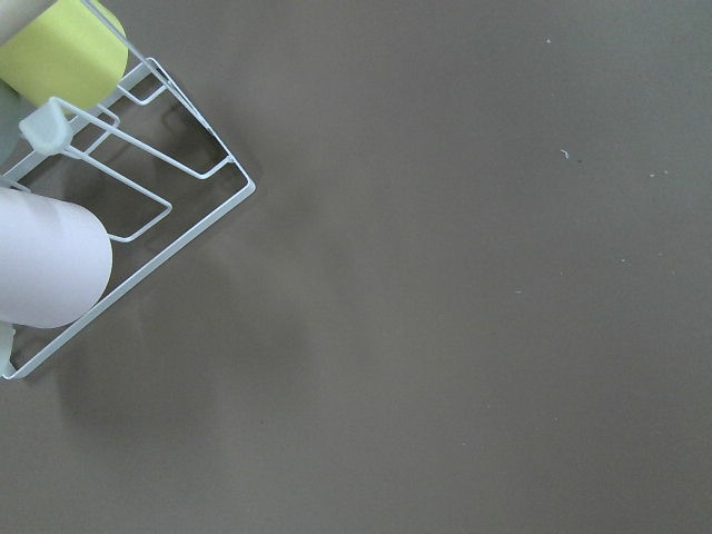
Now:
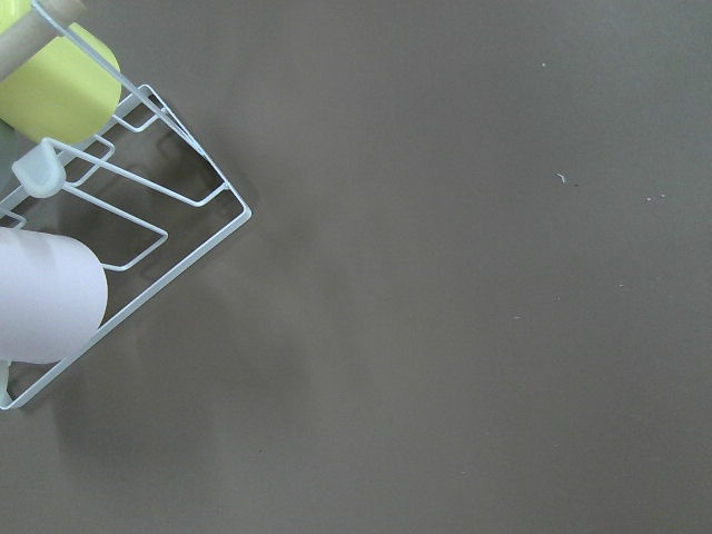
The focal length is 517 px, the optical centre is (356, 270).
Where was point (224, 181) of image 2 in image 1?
[228, 155]
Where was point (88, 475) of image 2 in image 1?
[91, 445]
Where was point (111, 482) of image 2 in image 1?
[114, 452]
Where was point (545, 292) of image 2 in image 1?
[548, 266]
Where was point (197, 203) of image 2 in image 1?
[201, 175]
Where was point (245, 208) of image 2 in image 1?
[248, 182]
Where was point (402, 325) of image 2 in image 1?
[404, 298]
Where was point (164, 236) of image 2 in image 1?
[168, 208]
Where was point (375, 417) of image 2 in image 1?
[377, 389]
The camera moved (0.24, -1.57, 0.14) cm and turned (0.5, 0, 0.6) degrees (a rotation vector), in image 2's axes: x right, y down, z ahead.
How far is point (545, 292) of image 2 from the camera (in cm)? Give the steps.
In image 1: (548, 266)
Lens distortion: small
With the camera's turn undone = (548, 266) rotated by (-0.5, 0, -0.6) degrees = (548, 269)
Disparity in y = 269 - 292 = -23 px
Pixels from centre = 269 - 270 = -1 px
Depth = (focal length · move down - pixels from centre · move ahead) / disparity = (517 · (-1.57) - (-1) · 0.14) / (-23) = (-811.69 - (-0.14)) / (-23) = -811.55 / (-23) = 35.3 cm
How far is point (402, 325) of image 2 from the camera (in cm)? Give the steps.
In image 1: (404, 298)
Lens distortion: small
With the camera's turn undone = (404, 298) rotated by (-0.5, 0, -0.6) degrees = (404, 302)
Disparity in y = 302 - 325 = -23 px
Pixels from centre = 302 - 270 = 32 px
Depth = (focal length · move down - pixels from centre · move ahead) / disparity = (517 · (-1.57) - 32 · 0.14) / (-23) = (-811.69 - 4.48) / (-23) = -816.17 / (-23) = 35.5 cm
